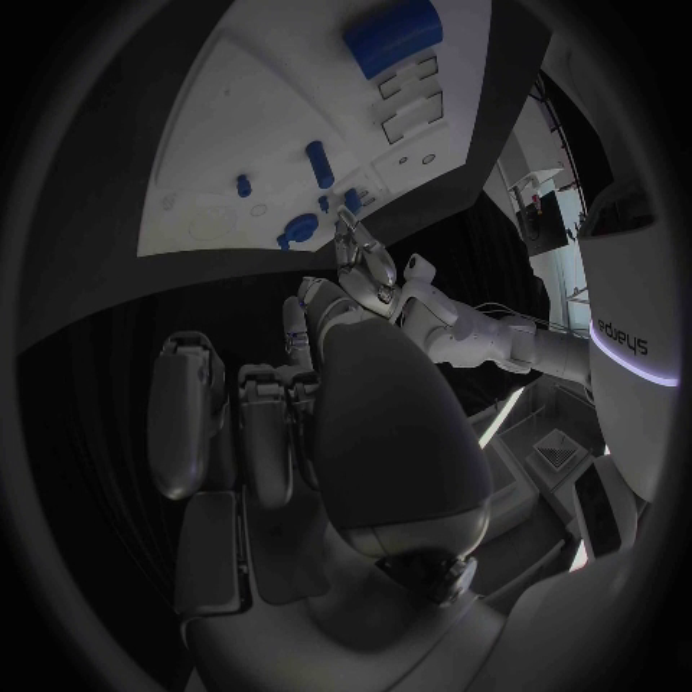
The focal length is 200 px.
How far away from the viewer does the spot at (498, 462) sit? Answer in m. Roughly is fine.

About 1.80 m.

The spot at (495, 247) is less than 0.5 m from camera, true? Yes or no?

No.

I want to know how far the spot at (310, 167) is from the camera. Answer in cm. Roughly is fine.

Roughly 17 cm.

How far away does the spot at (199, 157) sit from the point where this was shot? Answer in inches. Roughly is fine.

It's roughly 4 in from the lens.

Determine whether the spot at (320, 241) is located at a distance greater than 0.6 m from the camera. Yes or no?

No.

